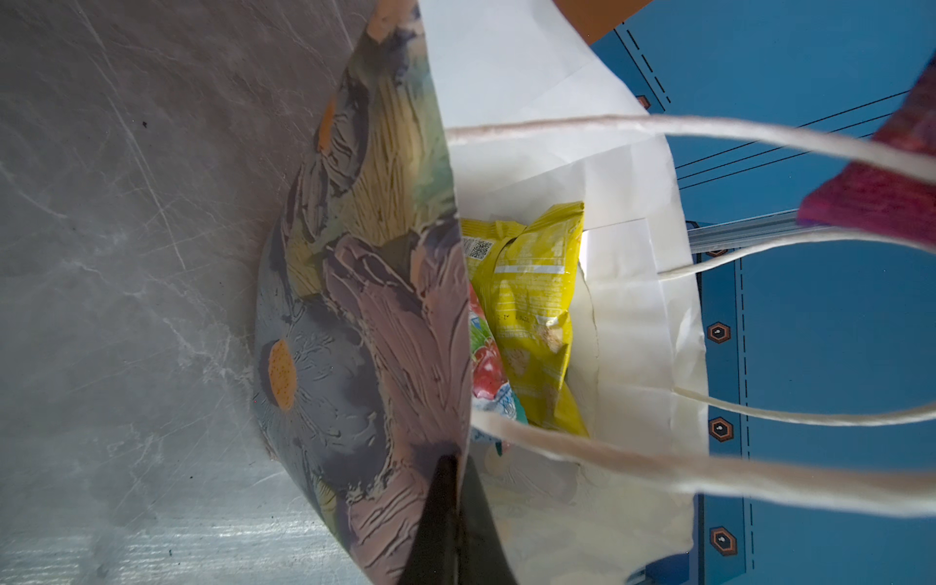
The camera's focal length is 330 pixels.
Operator: Tell me whether the jaws would still fall short of the yellow packet at (532, 303) once pushed 9 centimeters along their axis. Write 1 for yes and 0 for no.
Robot: 1
Operator: What left-right and up-down translation of the end effector aligns it with the paper bag at (364, 303), leaving depth alone? Give it in cm.
Robot: 3.0 centimeters left, 3.6 centimeters up.
Operator: Tell me the along-axis distance from the gripper's tips to the paper bag at (364, 303). Give it in cm.
Robot: Approx. 2.9 centimeters.
Operator: To get my fingers lined up with the yellow packet at (532, 303), which way and how far do I move sideways? Give it in cm.
Robot: 4.4 centimeters right.
